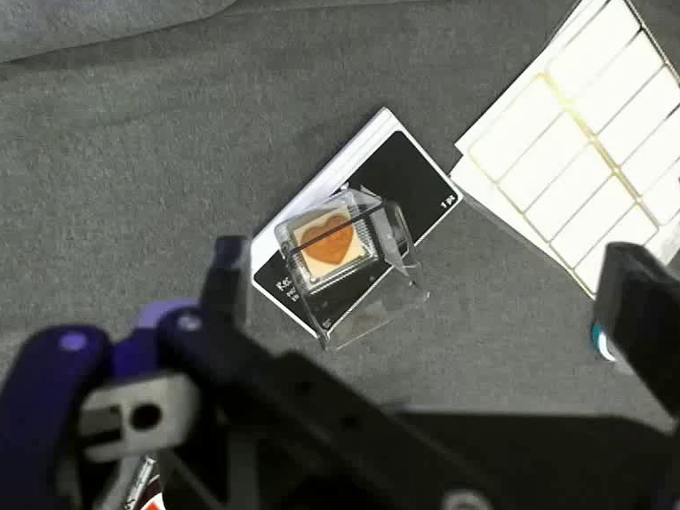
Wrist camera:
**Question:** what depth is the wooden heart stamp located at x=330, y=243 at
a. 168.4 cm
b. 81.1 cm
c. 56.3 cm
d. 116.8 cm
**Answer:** c.

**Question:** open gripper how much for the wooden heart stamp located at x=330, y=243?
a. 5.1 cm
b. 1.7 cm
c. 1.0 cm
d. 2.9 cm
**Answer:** a.

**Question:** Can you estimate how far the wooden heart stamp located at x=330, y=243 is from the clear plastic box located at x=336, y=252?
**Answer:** 1.1 cm

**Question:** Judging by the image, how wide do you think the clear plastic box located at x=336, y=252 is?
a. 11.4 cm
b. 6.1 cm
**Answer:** a.

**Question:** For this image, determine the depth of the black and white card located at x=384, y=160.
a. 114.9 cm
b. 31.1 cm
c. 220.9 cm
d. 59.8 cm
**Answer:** d.

